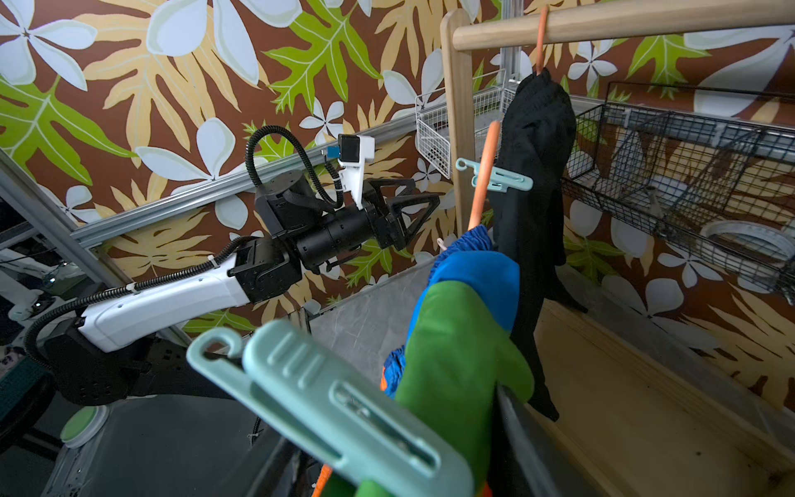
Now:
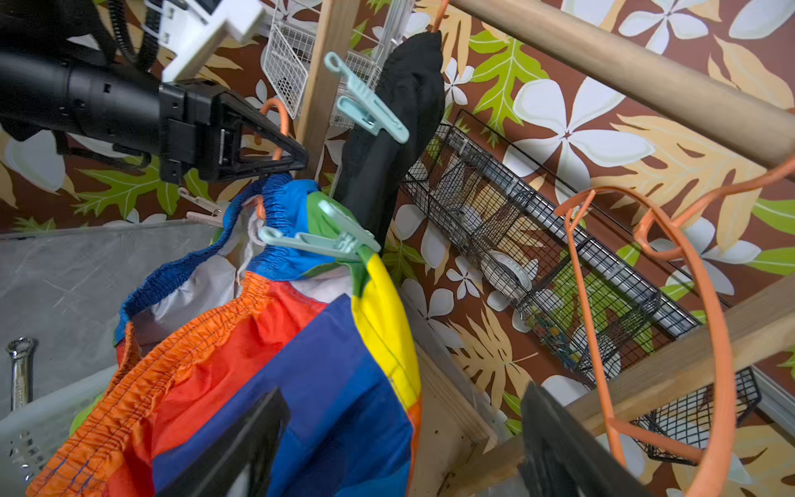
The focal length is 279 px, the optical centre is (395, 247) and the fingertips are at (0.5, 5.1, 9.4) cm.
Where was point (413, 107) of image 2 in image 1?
[532, 154]
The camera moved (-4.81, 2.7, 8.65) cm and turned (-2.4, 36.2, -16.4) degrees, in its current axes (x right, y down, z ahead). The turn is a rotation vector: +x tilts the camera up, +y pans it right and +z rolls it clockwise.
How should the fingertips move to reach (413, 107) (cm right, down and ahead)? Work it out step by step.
In image 1: (532, 154)
Lens distortion: small
Without the rotation = (532, 154) rotated by (2.4, -36.2, 16.4) degrees = (368, 166)
Parallax in y = 166 - 107 = 59 px
Pixels from centre = 166 - 247 = -81 px
Depth = (focal length * move down - pixels from centre * move ahead) / parallax = (279 * 2.7 - (-81) * 8.65) / 59 = (753.3 - (-700.65)) / 59 = 1453.95 / 59 = 24.6 cm
Right of the camera ≈ 1.6 cm
Down from the camera ≈ -11.6 cm
From the fingertips = (right, down, depth) - fingertips = (1.6, -11.6, 24.6) - (0.5, 5.1, 9.4) = (1.1, -16.7, 15.2) cm
Between the fingers? no
